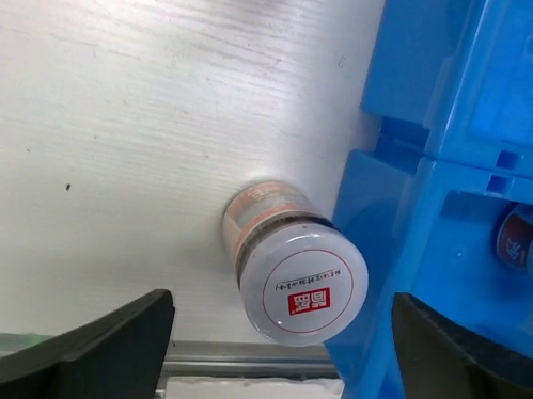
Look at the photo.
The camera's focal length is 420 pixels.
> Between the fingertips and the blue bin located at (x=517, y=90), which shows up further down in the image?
The fingertips.
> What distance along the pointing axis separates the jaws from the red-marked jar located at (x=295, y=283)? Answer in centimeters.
3.0 centimeters.
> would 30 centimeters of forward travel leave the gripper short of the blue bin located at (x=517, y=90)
No.
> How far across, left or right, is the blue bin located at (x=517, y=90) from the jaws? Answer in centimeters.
15.8 centimeters right.
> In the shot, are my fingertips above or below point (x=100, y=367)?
Above.
